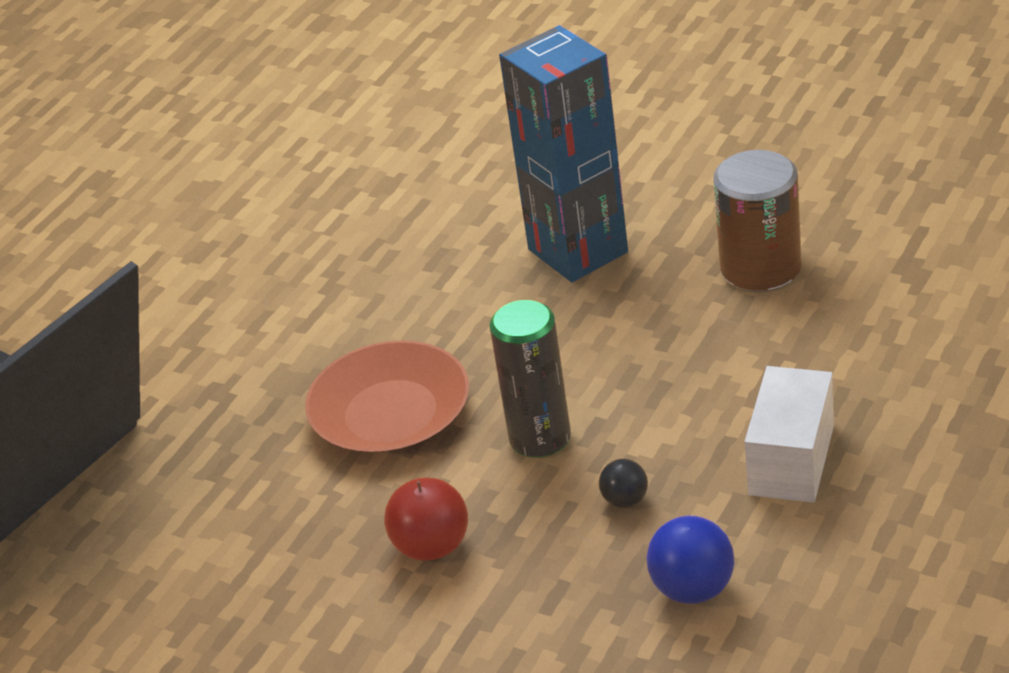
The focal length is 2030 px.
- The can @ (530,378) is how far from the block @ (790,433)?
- 0.21 m
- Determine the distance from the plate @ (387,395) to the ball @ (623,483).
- 0.26 m
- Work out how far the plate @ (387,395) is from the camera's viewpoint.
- 1.78 m
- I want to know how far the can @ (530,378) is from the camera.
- 1.64 m
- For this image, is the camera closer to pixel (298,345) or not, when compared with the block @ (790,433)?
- no
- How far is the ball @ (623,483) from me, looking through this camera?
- 1.62 m
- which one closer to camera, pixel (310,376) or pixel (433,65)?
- pixel (310,376)
